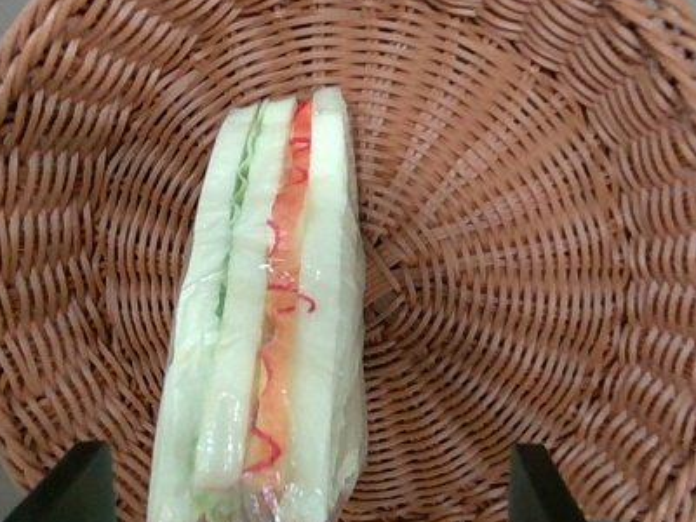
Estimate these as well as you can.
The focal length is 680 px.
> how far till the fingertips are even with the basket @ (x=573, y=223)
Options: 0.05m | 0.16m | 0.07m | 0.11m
0.11m
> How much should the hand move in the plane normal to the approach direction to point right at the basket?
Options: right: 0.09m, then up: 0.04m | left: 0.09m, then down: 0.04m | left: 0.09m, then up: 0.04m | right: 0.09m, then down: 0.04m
right: 0.09m, then up: 0.04m
